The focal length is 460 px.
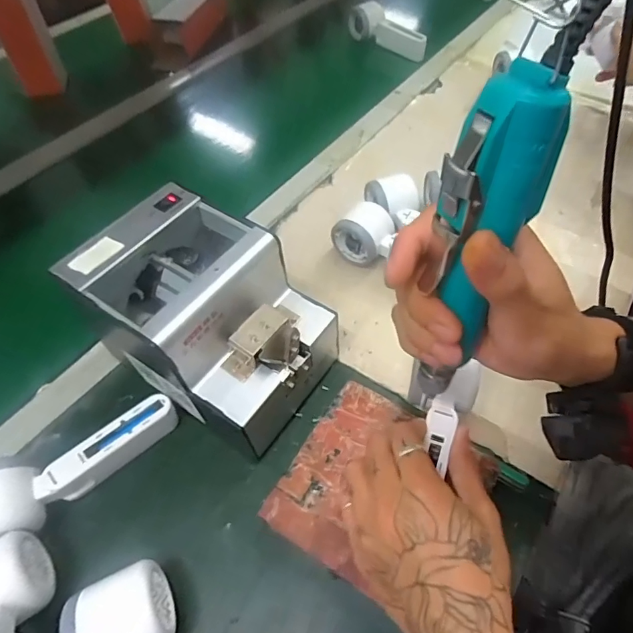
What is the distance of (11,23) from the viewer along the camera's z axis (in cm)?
71.2

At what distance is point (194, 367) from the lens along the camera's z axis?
0.377 m

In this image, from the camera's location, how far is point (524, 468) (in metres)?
0.393

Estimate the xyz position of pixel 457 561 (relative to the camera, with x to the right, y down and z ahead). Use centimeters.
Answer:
(8.1, 13.8, 26.2)

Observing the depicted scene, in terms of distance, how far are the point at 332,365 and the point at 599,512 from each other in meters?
0.359

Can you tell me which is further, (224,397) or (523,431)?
(523,431)

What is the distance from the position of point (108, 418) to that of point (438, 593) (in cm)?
32.3

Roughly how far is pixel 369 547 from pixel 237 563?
0.448 feet

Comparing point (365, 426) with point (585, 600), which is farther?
point (585, 600)

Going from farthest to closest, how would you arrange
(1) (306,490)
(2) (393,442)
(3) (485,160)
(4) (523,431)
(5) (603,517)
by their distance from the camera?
(5) (603,517) → (4) (523,431) → (1) (306,490) → (2) (393,442) → (3) (485,160)

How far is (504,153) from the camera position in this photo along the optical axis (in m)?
0.173

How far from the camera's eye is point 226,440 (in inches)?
16.68

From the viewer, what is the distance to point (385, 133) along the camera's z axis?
66.0 centimetres

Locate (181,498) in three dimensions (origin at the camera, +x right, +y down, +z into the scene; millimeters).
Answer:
(-107, 148, 401)

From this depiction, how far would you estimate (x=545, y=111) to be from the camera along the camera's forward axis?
0.523ft

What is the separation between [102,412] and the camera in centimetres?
45.5

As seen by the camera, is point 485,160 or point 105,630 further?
point 105,630

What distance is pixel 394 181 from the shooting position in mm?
533

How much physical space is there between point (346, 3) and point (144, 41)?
697 mm

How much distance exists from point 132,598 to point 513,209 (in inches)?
13.42

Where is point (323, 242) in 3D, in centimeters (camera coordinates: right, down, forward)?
(1.2, -9.0, 54.9)

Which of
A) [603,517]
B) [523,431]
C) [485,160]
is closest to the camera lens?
[485,160]

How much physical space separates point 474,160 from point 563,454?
8.02 inches
